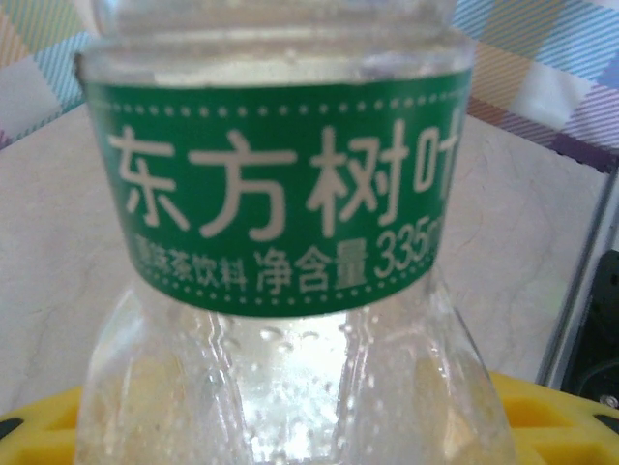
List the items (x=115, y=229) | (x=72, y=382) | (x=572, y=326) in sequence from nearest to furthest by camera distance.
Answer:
(x=72, y=382) < (x=572, y=326) < (x=115, y=229)

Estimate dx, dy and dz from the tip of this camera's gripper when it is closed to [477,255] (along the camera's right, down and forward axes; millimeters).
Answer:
(204, -10, 354)

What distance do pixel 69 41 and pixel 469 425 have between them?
69.1 centimetres

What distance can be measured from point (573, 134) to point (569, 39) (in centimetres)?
14.6

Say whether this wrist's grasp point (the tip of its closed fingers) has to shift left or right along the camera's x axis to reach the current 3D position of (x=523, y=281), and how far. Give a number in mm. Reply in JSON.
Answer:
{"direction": "right", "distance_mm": 250}

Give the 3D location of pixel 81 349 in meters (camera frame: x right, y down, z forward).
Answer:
(-0.218, 0.113, 0.370)

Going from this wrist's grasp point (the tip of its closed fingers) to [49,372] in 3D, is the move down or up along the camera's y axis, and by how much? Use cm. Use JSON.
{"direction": "down", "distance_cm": 9.6}

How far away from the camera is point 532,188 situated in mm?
515

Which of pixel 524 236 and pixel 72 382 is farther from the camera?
pixel 524 236

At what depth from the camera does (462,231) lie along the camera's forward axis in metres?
0.468

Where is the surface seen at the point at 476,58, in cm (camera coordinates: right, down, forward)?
(27.7, -28.1, 60.5)

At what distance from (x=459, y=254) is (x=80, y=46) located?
0.618 meters

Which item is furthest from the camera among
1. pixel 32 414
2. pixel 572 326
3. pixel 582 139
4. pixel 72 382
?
pixel 582 139

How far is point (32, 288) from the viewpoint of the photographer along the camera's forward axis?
1.328ft

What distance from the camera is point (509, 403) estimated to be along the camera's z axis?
0.070 meters

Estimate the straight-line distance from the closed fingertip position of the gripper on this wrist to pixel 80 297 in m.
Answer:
0.391

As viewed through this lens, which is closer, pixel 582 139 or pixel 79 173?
pixel 79 173

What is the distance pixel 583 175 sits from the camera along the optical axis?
532 millimetres

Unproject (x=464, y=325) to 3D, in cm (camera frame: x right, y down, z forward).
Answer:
(16.9, 9.7, 39.7)

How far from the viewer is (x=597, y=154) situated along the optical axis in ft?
1.939

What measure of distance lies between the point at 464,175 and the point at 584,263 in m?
0.178

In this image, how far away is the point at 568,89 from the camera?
55.7cm

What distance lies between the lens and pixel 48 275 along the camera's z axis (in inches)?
16.30

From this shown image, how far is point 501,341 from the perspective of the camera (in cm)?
38.7

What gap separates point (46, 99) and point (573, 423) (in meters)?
0.703

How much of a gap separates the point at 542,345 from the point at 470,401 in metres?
0.393
